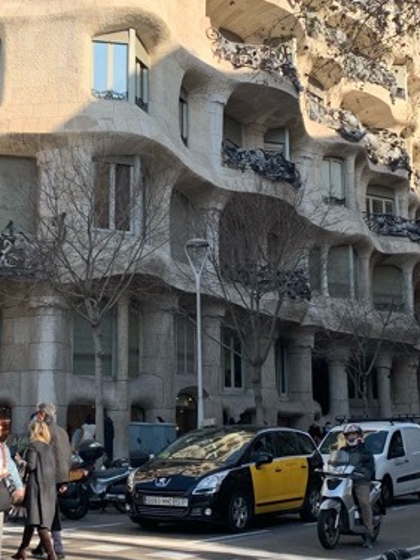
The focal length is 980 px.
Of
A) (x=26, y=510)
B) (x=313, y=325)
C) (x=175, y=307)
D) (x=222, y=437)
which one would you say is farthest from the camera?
(x=313, y=325)

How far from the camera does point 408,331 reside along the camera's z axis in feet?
143

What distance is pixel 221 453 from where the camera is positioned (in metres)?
15.5

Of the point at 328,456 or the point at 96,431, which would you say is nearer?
the point at 328,456

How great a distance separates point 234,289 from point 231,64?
7.87 m

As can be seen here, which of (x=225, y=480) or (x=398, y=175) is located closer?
(x=225, y=480)

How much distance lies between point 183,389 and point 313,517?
14.6 m

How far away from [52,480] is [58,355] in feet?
53.7

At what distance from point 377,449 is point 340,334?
20.1 m

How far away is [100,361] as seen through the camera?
25268 mm

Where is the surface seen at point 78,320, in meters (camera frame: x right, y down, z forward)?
(-3.80, 1.18, 27.99)

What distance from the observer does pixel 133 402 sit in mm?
29271

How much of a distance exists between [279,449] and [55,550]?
18.7 ft

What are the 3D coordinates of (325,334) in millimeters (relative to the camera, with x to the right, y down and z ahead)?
(4630, 2187, 40538)

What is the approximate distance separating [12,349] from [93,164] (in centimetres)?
572

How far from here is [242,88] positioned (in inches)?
1359

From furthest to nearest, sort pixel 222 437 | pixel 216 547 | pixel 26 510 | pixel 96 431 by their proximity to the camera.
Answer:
pixel 96 431
pixel 222 437
pixel 216 547
pixel 26 510

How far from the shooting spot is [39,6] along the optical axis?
2794 cm

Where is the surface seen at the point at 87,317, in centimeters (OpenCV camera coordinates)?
(-334, 103, 2640)

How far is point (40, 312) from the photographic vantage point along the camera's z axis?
26938mm

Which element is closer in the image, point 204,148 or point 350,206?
point 204,148

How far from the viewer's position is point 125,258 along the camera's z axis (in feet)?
86.3

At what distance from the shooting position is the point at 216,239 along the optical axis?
1249 inches
